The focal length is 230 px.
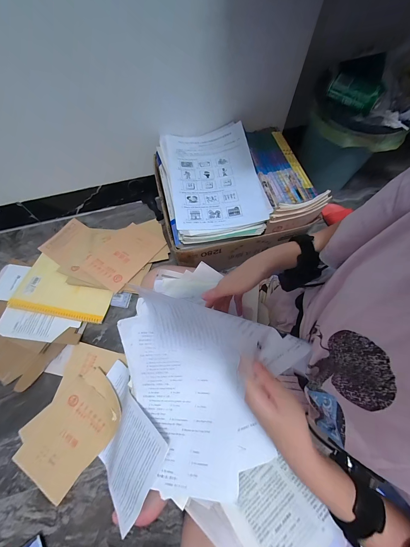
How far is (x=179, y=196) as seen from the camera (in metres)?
0.536

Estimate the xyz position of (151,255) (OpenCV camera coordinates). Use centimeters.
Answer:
(-15.6, -5.3, 67.6)

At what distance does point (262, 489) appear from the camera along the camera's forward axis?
359 millimetres

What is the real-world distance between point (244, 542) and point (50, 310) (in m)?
0.610

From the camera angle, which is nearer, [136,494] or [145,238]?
[136,494]

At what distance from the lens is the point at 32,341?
0.580 metres

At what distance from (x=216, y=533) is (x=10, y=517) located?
1.508ft

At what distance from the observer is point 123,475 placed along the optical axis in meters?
0.447

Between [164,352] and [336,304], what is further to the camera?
[164,352]

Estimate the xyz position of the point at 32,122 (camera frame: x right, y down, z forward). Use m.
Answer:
(-0.547, -0.481, 0.732)

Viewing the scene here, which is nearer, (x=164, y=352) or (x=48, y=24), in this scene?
(x=164, y=352)

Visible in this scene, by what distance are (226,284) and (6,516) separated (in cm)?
67.6

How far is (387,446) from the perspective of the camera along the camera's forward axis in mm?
212

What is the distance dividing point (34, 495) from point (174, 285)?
542 millimetres

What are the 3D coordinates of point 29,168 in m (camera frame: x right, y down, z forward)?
(-0.609, -0.365, 0.797)

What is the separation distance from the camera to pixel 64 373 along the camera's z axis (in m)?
0.567

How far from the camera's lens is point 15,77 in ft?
2.163

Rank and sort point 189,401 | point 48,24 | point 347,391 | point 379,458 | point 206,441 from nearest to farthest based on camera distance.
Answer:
point 379,458
point 347,391
point 206,441
point 189,401
point 48,24

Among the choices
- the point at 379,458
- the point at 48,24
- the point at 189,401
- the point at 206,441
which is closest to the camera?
the point at 379,458

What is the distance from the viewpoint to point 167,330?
46.8 centimetres

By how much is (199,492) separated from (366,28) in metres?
0.904

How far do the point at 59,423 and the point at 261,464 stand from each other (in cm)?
46.0

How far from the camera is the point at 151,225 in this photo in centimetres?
73.4
